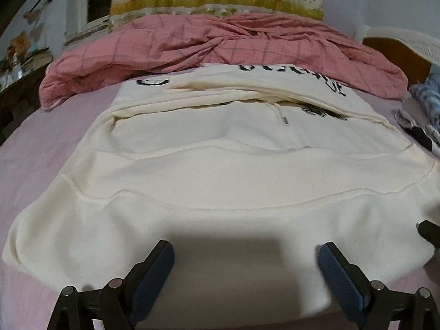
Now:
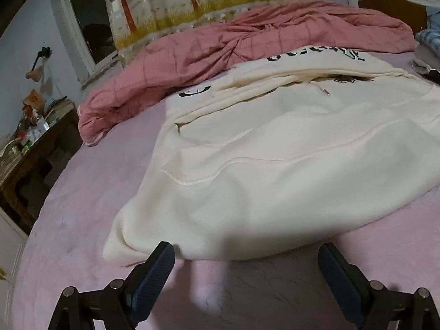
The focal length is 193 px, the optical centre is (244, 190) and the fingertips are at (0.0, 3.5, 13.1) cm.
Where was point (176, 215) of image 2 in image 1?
[55, 244]
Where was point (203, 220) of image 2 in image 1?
[77, 260]
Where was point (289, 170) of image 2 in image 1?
[189, 225]
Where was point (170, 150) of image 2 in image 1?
[91, 148]
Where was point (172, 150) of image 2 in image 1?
[92, 149]
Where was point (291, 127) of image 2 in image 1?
[214, 161]
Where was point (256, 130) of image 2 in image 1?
[175, 153]
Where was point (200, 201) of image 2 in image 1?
[85, 231]
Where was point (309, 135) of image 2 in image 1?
[232, 179]
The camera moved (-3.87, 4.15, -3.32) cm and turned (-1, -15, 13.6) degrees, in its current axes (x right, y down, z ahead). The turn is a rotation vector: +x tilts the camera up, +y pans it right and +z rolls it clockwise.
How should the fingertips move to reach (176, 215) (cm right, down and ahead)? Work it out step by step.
In image 1: (55, 244)
Lens distortion: too large to triangulate
Estimated depth ≈ 14.6 cm
Right of the camera ≈ -5.4 cm
Down from the camera ≈ 2.0 cm
Offset = (right, down, depth) - fingertips = (-5.4, 2.0, 14.6) - (0.0, 3.5, 13.1) = (-5.4, -1.5, 1.5) cm
Is that point where the fingertips would close? no
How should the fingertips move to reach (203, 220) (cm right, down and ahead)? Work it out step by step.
In image 1: (77, 260)
Lens distortion: too large to triangulate
Estimated depth ≈ 13.9 cm
Right of the camera = (x - centre x) * depth / focal length = (203 - 244) * 13.9 / 193 = -3.0 cm
Down from the camera = (y - centre y) * depth / focal length = (220 - 190) * 13.9 / 193 = 2.2 cm
Offset = (right, down, depth) - fingertips = (-3.0, 2.2, 13.9) - (0.0, 3.5, 13.1) = (-3.0, -1.3, 0.8) cm
Is that point where the fingertips would close? maybe
